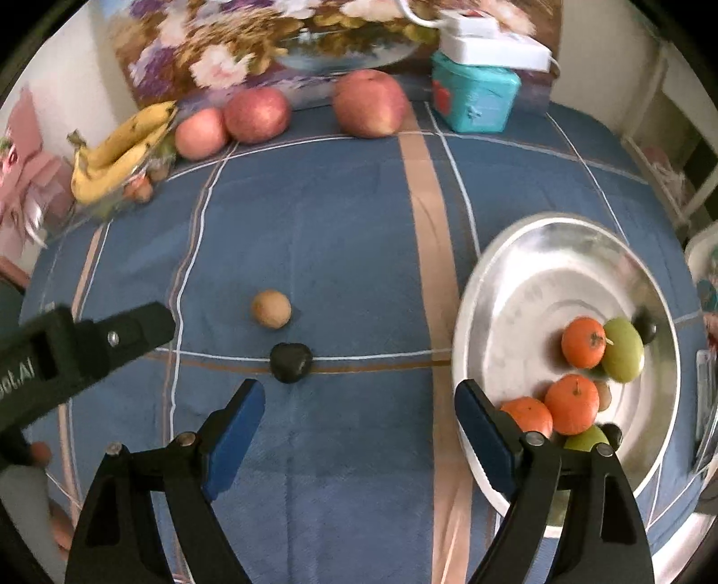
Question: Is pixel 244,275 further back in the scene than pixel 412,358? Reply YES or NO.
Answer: YES.

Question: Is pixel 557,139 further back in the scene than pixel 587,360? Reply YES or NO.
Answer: YES.

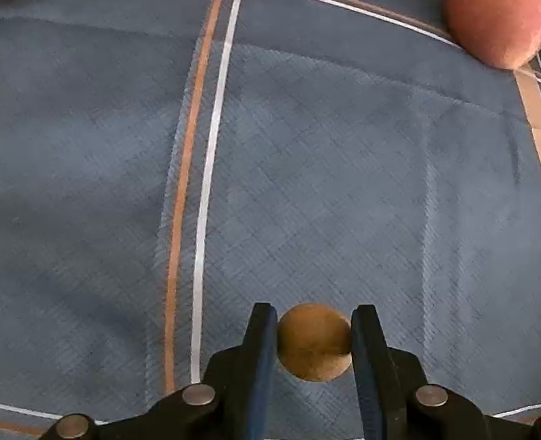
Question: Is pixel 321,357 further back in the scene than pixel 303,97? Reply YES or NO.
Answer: NO.

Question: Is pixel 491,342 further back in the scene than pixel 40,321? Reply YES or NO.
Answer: YES.

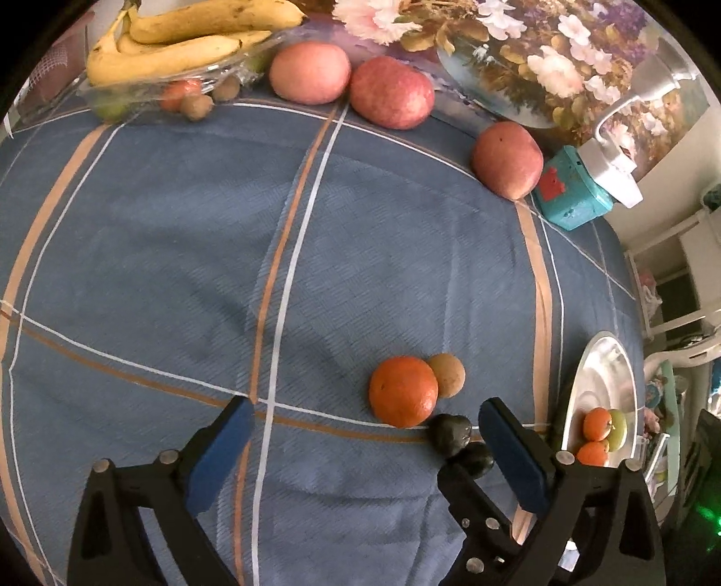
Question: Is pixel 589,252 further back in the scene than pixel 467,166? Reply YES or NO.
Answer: YES.

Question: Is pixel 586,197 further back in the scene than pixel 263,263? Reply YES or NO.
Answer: YES.

